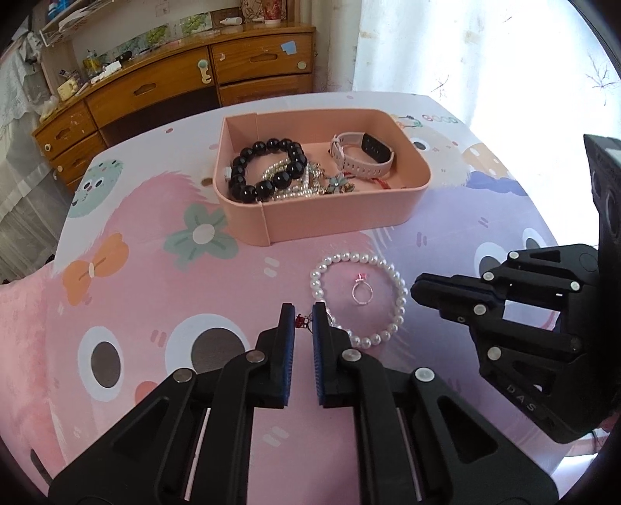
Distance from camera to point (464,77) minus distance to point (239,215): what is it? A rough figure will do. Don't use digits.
eleven centimetres
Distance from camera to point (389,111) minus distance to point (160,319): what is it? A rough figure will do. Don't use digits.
sixteen centimetres
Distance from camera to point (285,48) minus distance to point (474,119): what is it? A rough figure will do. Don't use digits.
twenty-eight centimetres
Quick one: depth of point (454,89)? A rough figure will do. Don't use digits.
thirty-one centimetres
